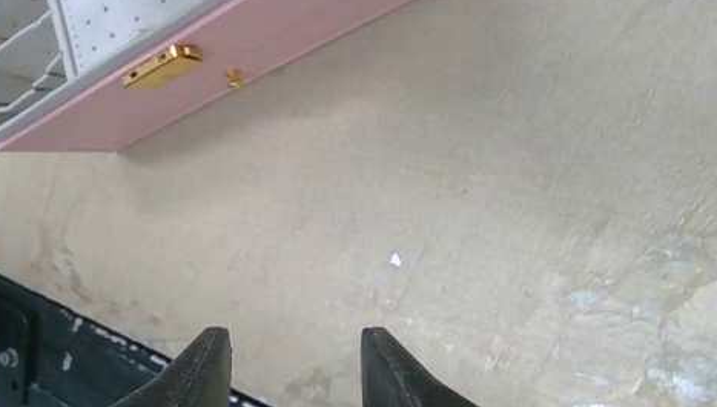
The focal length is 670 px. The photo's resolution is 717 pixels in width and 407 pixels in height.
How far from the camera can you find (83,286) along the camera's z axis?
0.41 metres

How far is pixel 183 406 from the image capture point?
0.303 feet

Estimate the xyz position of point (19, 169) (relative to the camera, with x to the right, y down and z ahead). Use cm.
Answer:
(-23.2, -2.3, 44.0)

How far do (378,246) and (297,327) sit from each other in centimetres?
6.3

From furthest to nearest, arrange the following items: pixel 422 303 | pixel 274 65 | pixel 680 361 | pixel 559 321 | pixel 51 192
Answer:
pixel 51 192, pixel 274 65, pixel 422 303, pixel 559 321, pixel 680 361

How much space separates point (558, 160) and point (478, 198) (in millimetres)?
35

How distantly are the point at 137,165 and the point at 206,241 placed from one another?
0.220 ft

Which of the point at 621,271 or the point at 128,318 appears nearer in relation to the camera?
the point at 621,271

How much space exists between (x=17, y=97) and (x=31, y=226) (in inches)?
5.36

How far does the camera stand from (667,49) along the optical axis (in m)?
0.25

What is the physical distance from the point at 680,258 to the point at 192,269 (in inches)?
9.44

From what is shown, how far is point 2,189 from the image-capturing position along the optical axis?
1.478 feet

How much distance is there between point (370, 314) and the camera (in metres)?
0.31

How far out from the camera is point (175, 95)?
1.054ft

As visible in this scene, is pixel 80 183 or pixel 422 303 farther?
pixel 80 183

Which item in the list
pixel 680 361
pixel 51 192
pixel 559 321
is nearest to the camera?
pixel 680 361

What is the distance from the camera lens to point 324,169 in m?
0.32

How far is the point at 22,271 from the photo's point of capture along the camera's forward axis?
44.5cm

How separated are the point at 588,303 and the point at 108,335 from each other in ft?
0.94

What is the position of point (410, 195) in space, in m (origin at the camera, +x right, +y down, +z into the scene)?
(0.022, -0.003, 0.300)

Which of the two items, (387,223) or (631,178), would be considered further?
(387,223)

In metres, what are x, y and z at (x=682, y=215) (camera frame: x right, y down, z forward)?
(0.115, 0.005, 0.249)

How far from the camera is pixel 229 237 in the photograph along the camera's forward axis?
0.35 m
